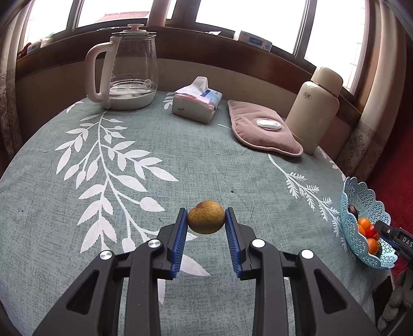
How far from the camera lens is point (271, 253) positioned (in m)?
0.066

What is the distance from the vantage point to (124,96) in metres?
0.314

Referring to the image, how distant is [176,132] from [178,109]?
92 mm

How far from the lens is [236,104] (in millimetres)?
437

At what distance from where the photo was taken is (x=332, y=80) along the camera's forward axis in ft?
0.914

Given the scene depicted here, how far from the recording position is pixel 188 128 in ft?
1.020

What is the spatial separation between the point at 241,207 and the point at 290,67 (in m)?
0.595

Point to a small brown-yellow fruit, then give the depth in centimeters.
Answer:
(205, 217), 10.8 centimeters

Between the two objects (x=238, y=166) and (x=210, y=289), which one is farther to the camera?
(x=238, y=166)

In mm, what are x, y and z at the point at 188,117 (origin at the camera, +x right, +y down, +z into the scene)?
(-40, -114, 354)

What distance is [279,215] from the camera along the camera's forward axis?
20.4 centimetres

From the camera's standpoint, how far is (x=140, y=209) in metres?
0.165

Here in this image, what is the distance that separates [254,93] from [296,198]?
46.2cm

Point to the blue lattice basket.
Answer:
(352,242)

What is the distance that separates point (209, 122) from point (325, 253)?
0.334m

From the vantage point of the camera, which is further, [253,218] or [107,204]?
[253,218]

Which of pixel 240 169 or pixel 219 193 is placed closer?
pixel 219 193

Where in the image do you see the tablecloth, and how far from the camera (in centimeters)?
(102,160), 19.8 centimeters

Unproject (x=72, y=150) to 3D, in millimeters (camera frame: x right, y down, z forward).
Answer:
(-209, -29, 190)

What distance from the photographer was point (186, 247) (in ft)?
0.480
